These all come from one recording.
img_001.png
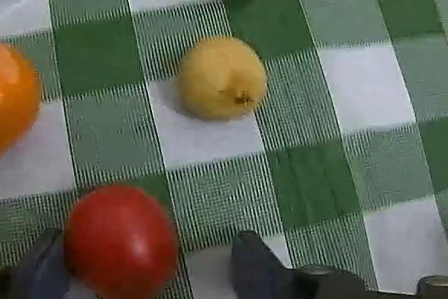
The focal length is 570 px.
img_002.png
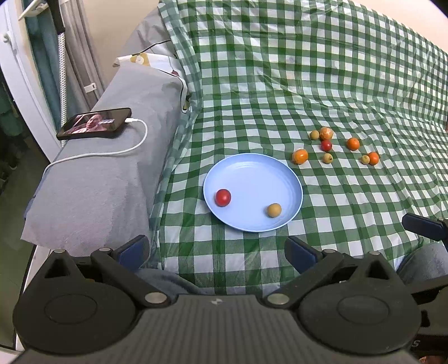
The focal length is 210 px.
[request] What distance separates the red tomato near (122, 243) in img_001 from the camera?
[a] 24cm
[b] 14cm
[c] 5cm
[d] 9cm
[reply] b
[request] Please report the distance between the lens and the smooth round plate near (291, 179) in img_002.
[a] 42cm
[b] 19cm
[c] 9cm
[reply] a
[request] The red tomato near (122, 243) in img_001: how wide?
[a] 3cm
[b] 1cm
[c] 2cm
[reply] a
